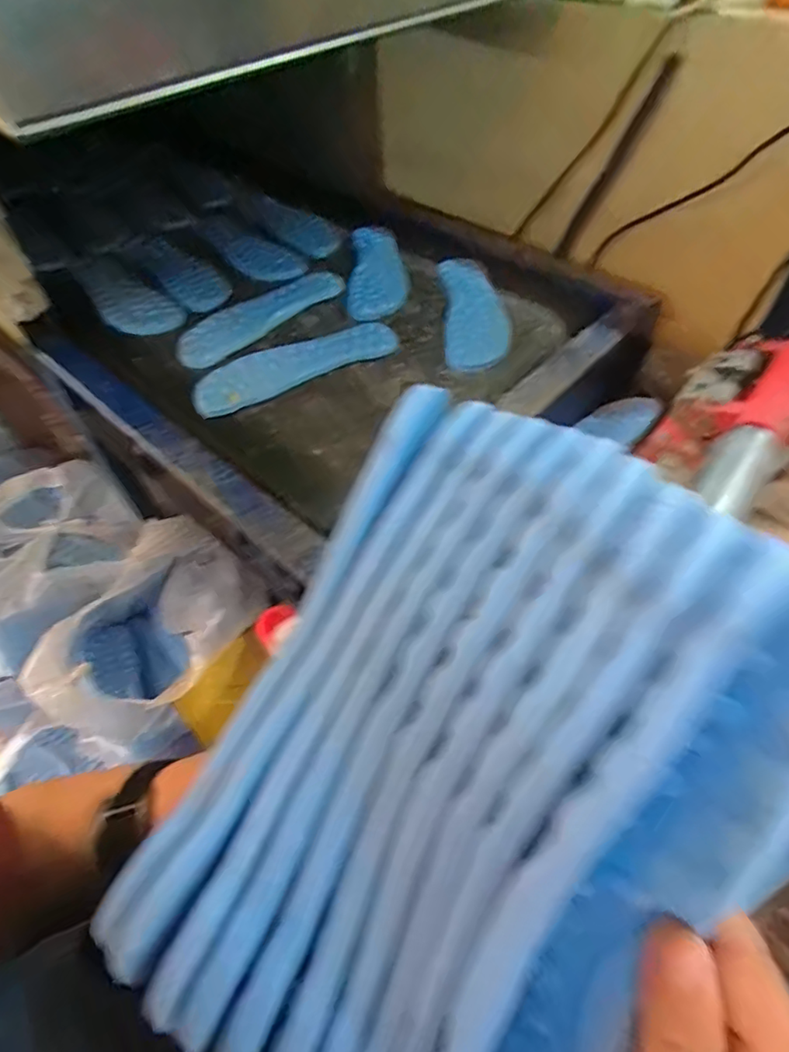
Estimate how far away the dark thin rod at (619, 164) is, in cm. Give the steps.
Opposite edges: (679, 53), (558, 259)
True span: about 29.9 cm
Span in pixels = sqrt((679 - 558)^2 + (259 - 53)^2) = 239 px
Focal length: about 560 px
Distance from the camera = focal length * true span / span in pixels = 560 * 29.9 / 239 = 70.1 cm
